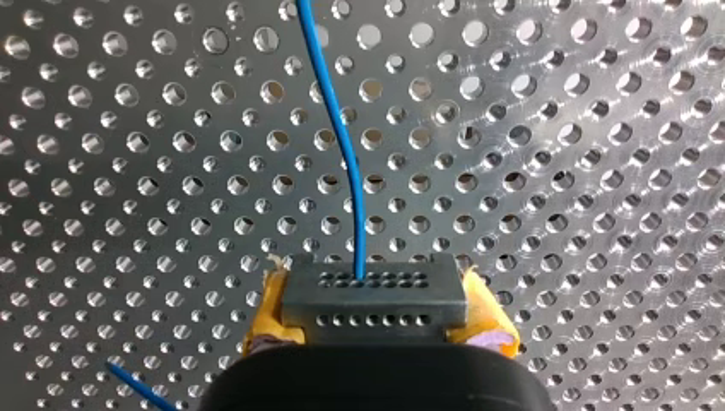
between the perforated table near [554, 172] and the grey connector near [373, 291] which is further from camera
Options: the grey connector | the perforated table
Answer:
the perforated table
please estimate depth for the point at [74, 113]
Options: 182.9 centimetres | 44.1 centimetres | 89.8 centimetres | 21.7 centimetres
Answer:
21.7 centimetres
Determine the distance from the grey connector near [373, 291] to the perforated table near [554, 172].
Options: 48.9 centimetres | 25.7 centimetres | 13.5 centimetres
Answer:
13.5 centimetres
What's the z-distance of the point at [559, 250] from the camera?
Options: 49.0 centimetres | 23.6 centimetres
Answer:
23.6 centimetres
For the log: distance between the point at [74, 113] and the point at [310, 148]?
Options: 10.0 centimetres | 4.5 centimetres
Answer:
10.0 centimetres
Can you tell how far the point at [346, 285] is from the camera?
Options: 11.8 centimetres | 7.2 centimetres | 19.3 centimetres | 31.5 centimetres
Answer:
11.8 centimetres
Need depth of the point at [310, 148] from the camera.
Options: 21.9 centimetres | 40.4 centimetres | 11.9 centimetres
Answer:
21.9 centimetres
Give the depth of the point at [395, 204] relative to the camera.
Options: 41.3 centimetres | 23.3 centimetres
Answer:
23.3 centimetres
